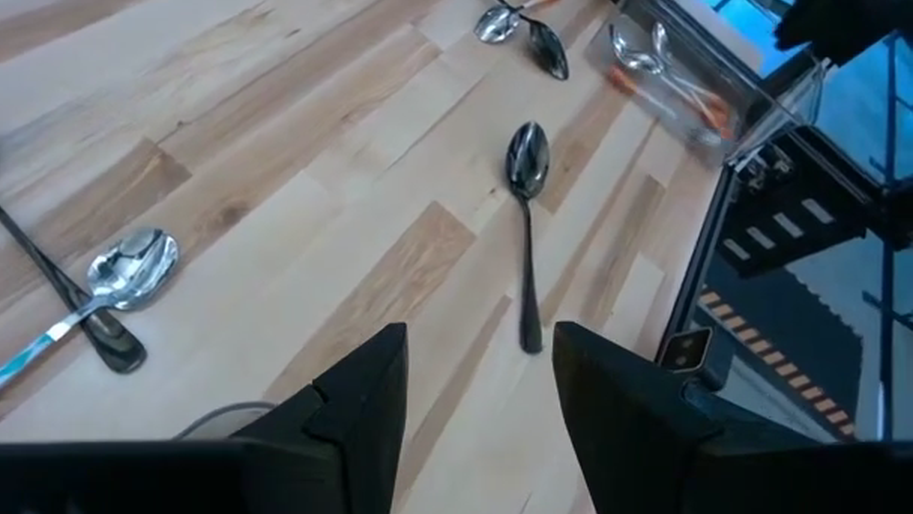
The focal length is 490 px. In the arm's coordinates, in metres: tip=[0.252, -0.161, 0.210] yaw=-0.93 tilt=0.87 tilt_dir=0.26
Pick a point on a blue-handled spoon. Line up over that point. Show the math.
Blue-handled spoon: at (102, 286)
Where the gripper would land: (306, 436)
Offset right in the image ≈ -0.124 m
Offset up in the image ≈ 0.073 m
Image right, in the arm's axes = (cos(yaw), sin(yaw)) = (cos(-0.93), sin(-0.93)) = (0.598, -0.802)
Image up, in the arm's axes = (-sin(yaw), cos(yaw)) = (0.802, 0.598)
Move = offset right * image right + offset up * image up = -0.124 * (0.598, -0.802) + 0.073 * (0.802, 0.598) = (-0.016, 0.143) m
Goal = tip + move = (0.252, -0.161) + (-0.016, 0.143) = (0.236, -0.018) m
Distance to move = sqrt((-0.016)^2 + 0.143^2) = 0.144 m
Lined up before the move (within 0.02 m)? 0.144 >= 0.02, so no
